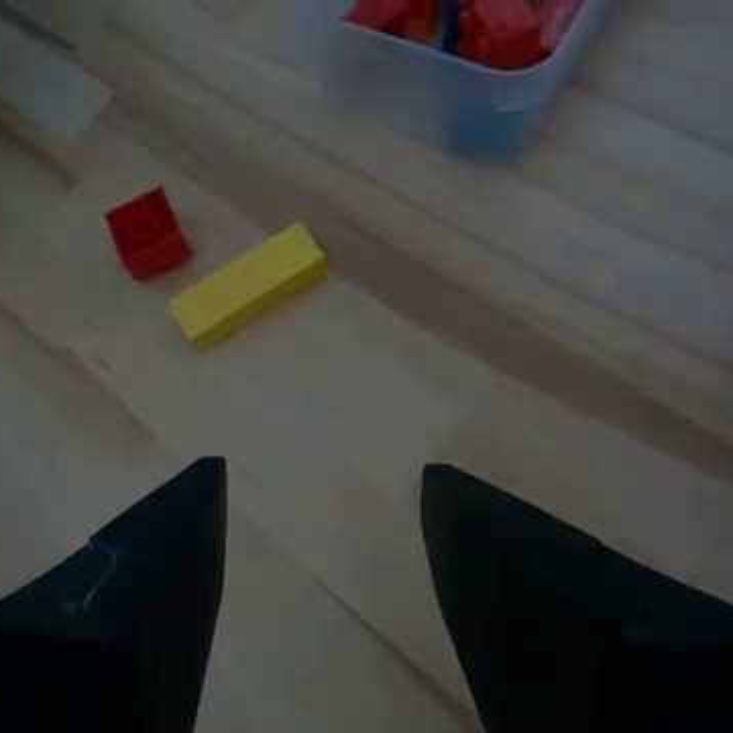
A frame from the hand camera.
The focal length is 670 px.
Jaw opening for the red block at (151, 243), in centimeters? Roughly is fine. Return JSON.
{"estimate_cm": 3}

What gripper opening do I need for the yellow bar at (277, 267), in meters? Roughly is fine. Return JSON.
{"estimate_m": 0.03}

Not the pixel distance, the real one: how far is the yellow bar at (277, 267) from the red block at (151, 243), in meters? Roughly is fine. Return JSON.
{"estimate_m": 0.06}

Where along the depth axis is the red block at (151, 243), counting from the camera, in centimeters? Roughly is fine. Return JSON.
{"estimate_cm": 31}

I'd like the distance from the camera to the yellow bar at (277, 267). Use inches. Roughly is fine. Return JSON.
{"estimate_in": 12}

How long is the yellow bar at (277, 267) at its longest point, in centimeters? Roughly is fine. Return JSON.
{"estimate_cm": 7}

